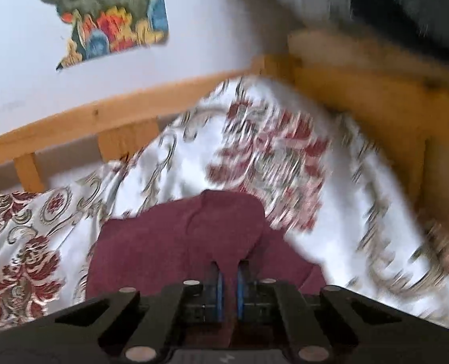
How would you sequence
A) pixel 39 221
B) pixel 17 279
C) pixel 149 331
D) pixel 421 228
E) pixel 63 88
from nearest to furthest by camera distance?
pixel 149 331 < pixel 421 228 < pixel 17 279 < pixel 39 221 < pixel 63 88

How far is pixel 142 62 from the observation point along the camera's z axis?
532 millimetres

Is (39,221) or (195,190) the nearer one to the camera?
(195,190)

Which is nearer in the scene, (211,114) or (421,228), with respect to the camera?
(421,228)

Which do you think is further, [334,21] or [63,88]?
[63,88]

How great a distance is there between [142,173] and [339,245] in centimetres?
28.4

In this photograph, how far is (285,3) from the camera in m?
0.371

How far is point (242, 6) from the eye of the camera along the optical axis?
0.528 metres

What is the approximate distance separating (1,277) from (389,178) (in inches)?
20.34

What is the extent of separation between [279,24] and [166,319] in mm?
628

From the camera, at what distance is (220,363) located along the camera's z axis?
0.181ft

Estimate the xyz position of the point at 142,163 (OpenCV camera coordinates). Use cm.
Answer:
(-12.3, -2.9, 43.2)

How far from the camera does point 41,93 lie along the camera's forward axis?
0.498 metres

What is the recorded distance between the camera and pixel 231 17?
0.534 metres

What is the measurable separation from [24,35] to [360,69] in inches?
24.26

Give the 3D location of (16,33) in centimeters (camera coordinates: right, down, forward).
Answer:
(-42.8, -31.5, 43.7)

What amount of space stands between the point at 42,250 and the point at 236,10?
0.557 m

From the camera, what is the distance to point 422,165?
0.274 m

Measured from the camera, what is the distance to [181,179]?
14.14 inches

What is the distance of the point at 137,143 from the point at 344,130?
355 mm

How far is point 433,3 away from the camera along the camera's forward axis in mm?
125

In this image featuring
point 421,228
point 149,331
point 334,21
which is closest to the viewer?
point 149,331

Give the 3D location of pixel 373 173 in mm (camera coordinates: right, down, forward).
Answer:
(161, -11, 290)
